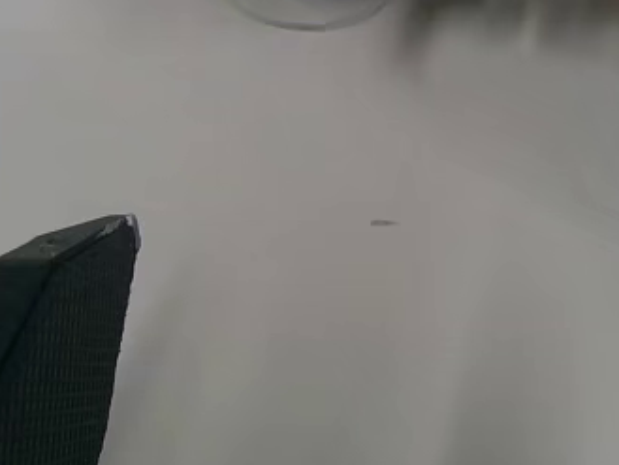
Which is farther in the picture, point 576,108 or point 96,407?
point 576,108

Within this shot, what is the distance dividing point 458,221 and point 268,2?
123 mm

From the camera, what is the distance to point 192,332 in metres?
0.18

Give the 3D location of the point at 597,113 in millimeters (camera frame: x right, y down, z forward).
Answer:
(97, -40, 247)

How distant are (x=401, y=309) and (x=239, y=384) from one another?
4.6cm

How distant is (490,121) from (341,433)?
0.398 ft

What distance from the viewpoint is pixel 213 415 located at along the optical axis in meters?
0.17

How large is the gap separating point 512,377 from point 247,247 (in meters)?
0.07

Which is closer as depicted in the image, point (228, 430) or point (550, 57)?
point (228, 430)

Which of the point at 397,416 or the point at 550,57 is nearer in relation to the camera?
the point at 397,416

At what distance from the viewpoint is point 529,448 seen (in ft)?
0.56

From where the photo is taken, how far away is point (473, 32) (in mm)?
276

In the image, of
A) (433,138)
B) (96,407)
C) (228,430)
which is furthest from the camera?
(433,138)

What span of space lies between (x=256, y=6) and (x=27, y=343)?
0.23 meters

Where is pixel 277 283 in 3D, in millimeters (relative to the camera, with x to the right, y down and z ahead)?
(-8, 13, 194)

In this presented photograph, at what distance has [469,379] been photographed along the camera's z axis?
0.18m

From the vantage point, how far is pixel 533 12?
28.8 cm

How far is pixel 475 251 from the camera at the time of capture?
0.21 m

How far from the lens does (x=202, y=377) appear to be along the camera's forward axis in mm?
174

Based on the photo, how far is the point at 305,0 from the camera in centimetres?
28.1

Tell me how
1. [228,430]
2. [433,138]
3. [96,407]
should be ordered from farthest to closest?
[433,138]
[228,430]
[96,407]

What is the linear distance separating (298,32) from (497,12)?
8.1 centimetres

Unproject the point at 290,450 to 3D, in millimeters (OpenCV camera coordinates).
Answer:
(-4, 47, 164)
